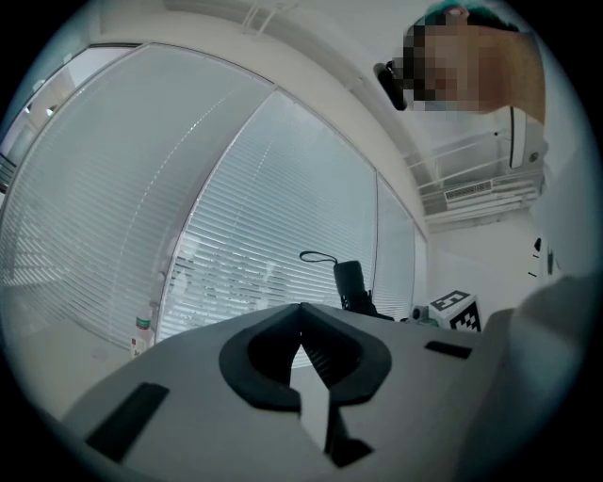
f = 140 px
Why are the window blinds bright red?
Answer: The blinds aren't red; they are a pale white or grey.
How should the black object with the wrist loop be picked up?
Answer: Grip it firmly around its handle.
Which is nearer in depth, pixel column 376, row 299 or pixel column 291, row 273? Answer in a sentence.
Answer: For pixel column 376, row 299 versus pixel column 291, row 273, closer to the camera is pixel column 291, row 273.
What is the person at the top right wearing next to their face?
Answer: A black device sits in front of the person's face.
Is it the umbrella at column 350, row 283 or pixel column 388, row 155 that's farther from the camera? Answer in a sentence.
Answer: Ranking the umbrella at column 350, row 283 and pixel column 388, row 155 by depth, the farther comes out as pixel column 388, row 155.
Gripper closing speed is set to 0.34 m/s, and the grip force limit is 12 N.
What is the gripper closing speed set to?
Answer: 0.34 m/s
